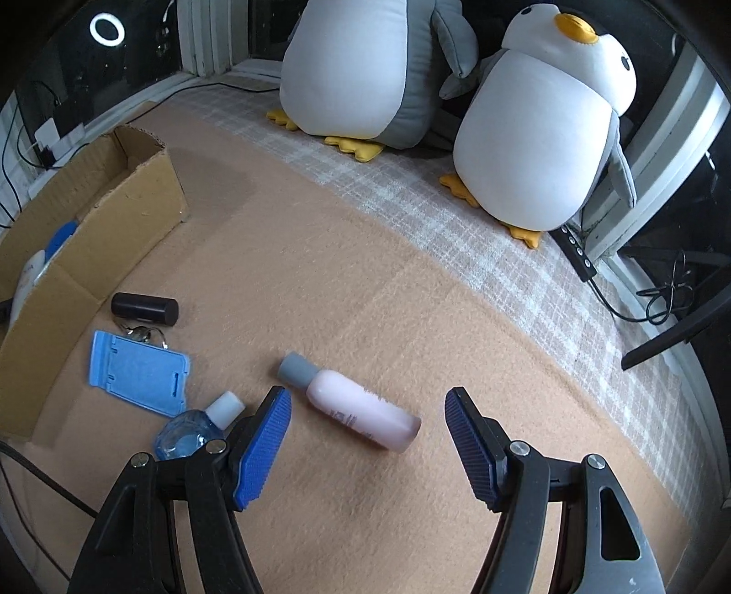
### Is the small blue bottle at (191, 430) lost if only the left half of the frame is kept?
no

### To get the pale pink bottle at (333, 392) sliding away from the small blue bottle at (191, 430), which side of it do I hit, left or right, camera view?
left

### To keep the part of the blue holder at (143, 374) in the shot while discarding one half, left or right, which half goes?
right

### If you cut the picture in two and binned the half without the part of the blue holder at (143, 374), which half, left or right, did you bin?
right

